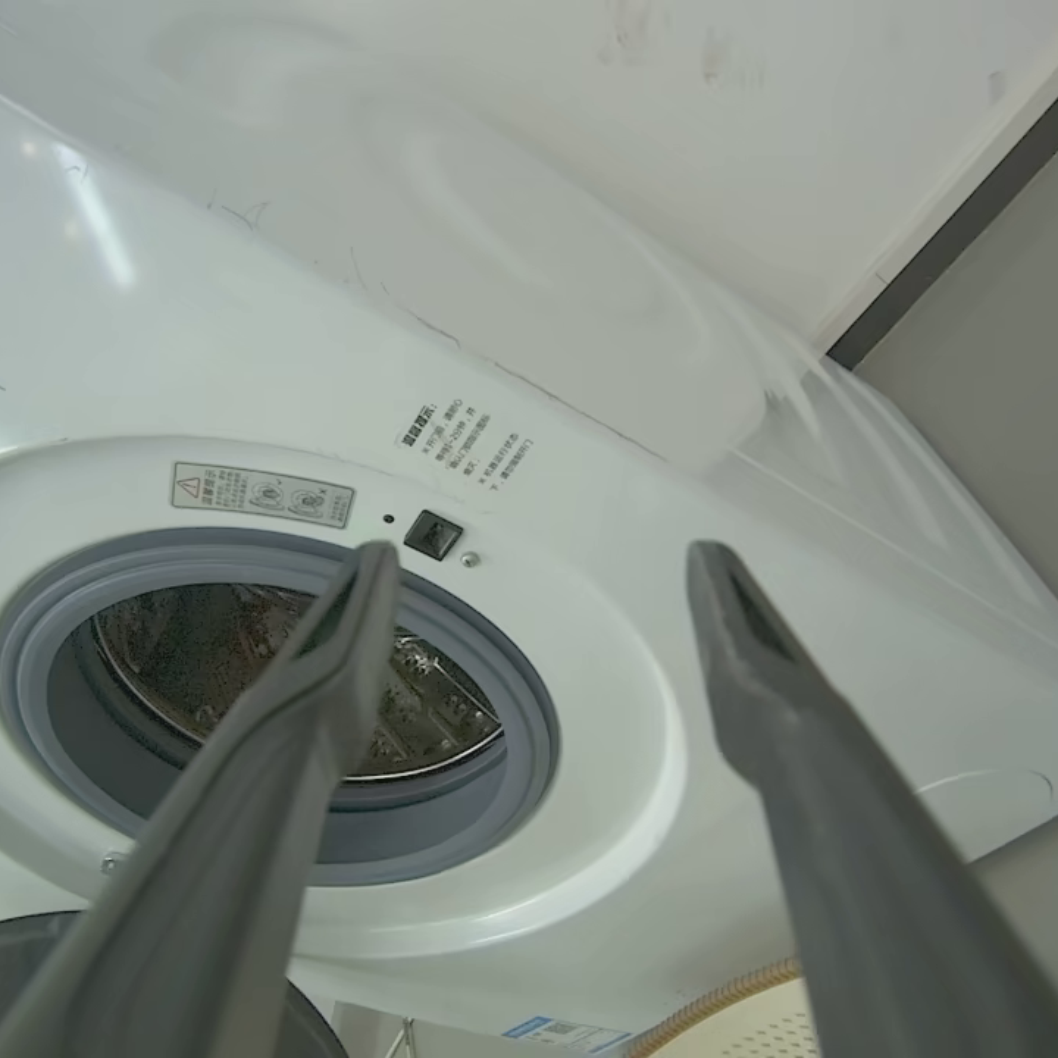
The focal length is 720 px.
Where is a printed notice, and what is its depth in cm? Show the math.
Location: (212, 487)
Endpoints: (172, 482), (350, 505)
Size in pixels = sqrt((350 - 172)^2 + (505 - 482)^2) = 179 px
Physical size: about 8.1 cm
Depth = focal length * physical size / size in pixels = 720 * 8.1 / 179 = 32.6 cm
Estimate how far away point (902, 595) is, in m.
0.349
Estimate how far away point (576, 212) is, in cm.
60.2
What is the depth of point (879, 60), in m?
0.709
